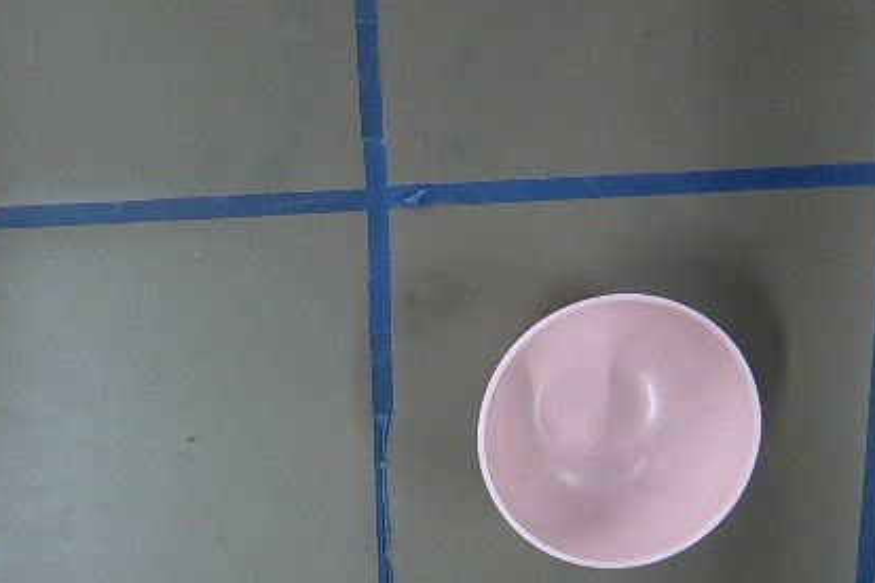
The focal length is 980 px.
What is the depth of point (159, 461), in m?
0.472
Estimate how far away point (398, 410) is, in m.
0.468
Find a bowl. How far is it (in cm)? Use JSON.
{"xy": [622, 406], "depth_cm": 46.3}
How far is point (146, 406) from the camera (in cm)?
46.6
